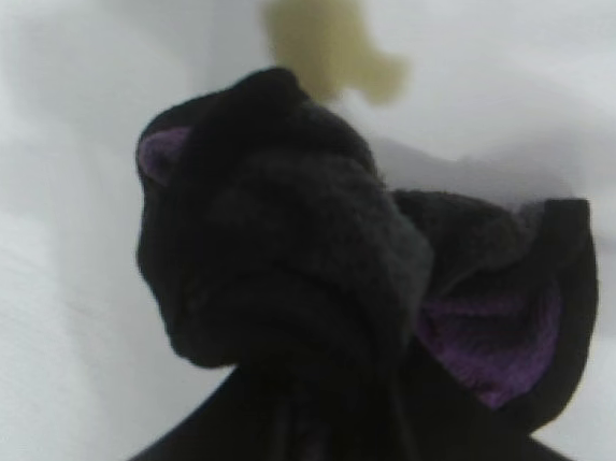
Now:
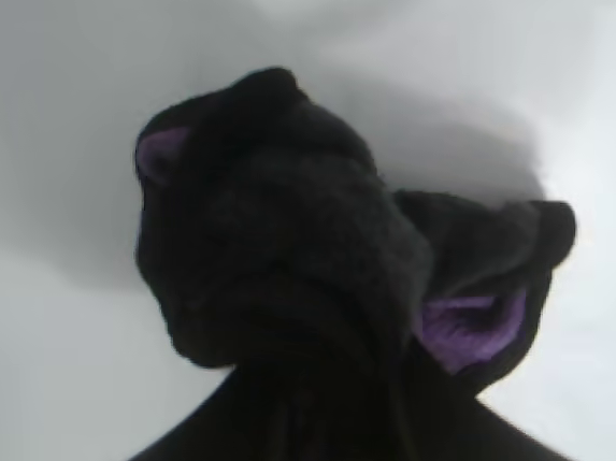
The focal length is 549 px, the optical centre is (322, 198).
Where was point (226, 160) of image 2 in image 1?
moved
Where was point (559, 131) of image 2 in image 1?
out of view
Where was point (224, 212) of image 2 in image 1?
moved
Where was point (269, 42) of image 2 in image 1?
out of view
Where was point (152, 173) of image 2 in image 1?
on the gripper
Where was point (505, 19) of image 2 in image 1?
out of view
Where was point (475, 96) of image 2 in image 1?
out of view
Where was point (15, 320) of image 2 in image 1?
hidden
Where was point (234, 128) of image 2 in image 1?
moved
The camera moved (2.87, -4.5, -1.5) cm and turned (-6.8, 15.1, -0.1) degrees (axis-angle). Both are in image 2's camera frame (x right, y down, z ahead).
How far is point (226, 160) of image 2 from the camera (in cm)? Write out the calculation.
In image 1: it moved, so can't triangulate
Depth ≈ 9.1 cm
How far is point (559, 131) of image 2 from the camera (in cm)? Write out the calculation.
In image 1: out of view, so can't triangulate
Depth ≈ 13.4 cm
